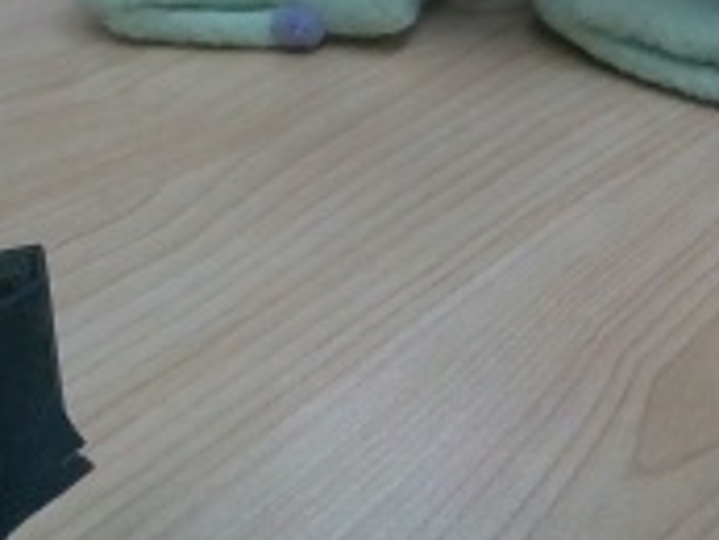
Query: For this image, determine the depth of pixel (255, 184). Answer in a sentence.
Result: Pixel (255, 184) is at a depth of 225 mm.
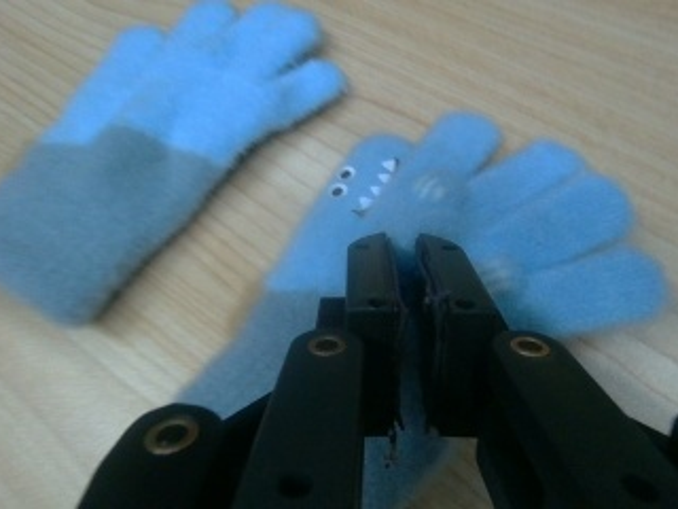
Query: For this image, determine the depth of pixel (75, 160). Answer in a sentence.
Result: Pixel (75, 160) is at a depth of 138 mm.
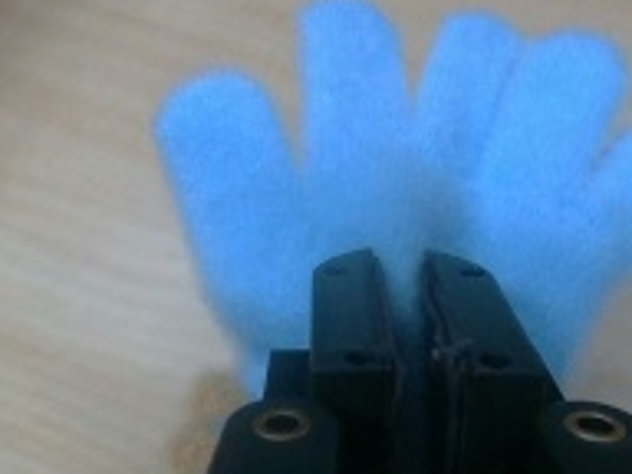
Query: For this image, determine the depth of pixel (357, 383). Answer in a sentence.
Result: Pixel (357, 383) is at a depth of 75 mm.
